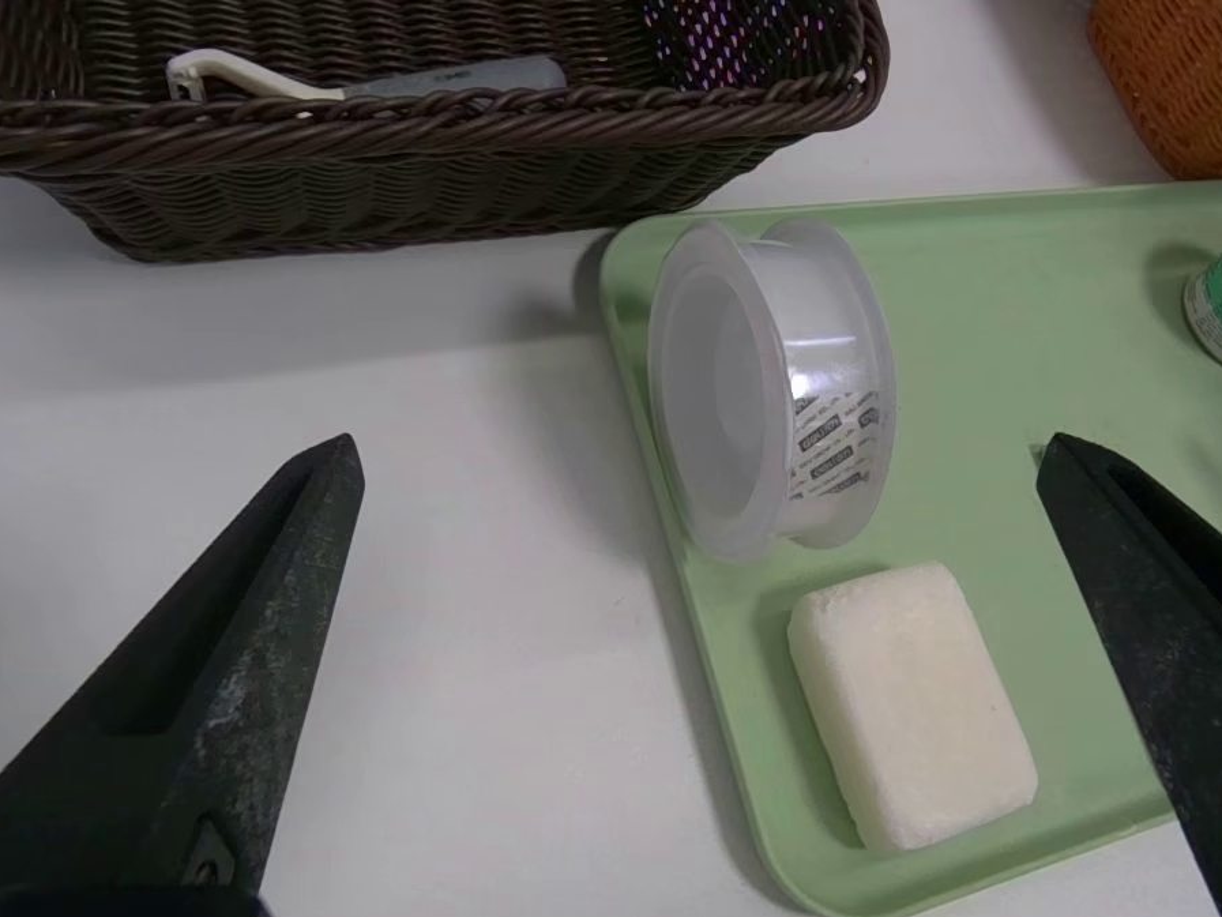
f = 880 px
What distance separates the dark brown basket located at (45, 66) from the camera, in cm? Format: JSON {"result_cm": 29.7}
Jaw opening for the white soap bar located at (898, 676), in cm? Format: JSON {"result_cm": 6.2}
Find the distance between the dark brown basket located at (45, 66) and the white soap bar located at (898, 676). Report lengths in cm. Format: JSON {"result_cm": 35.2}
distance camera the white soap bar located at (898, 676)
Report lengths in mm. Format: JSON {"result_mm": 284}
